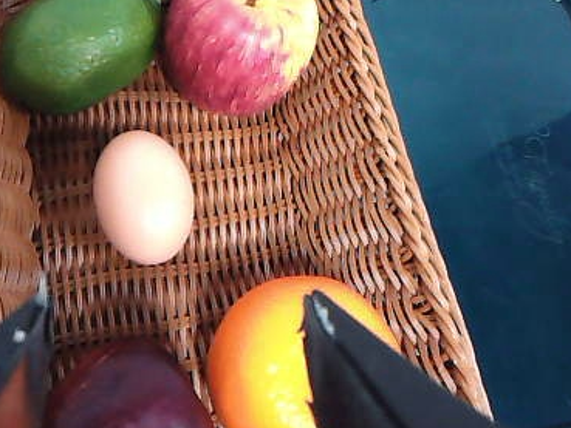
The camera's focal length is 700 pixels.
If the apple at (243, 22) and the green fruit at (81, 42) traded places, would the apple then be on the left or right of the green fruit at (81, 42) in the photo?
left
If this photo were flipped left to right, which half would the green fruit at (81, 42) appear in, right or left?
right
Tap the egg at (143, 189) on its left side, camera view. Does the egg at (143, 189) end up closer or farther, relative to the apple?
closer
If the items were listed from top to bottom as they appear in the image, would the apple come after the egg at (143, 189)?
no
